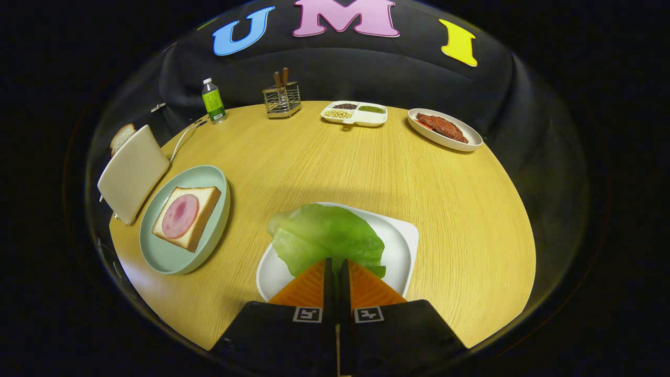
Looking through the camera, the leafy greens at 324,235 is about 15.2 cm away.
Looking through the camera, the white tray at 405,246 is about 15.6 cm away.
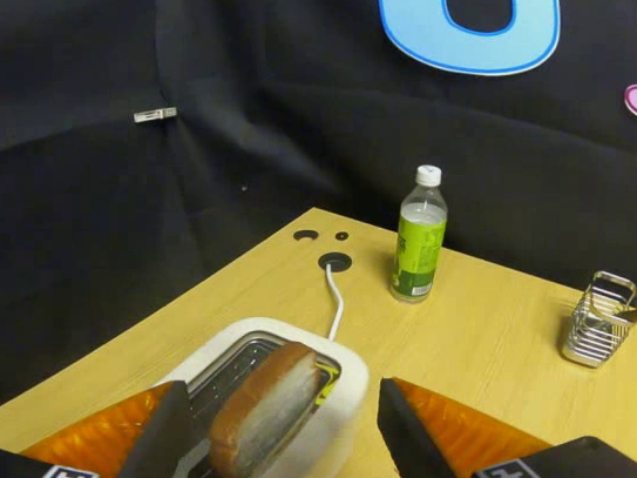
Looking through the camera, the surface at 137,433 is about 9.6 cm away.
Looking through the camera, the bottle at 420,236 is about 48.6 cm away.
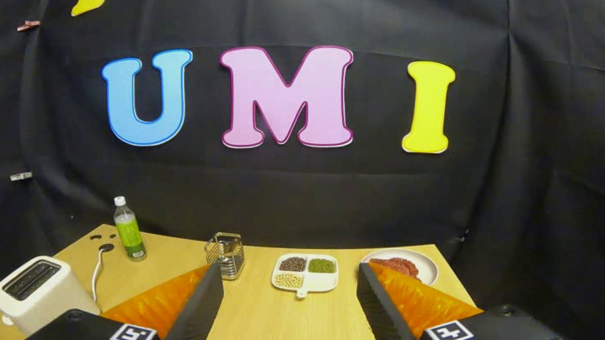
Looking through the camera, the surface at 465,274 is about 89.1 cm away.
Looking through the camera, the surface at 120,177 is about 79.9 cm away.
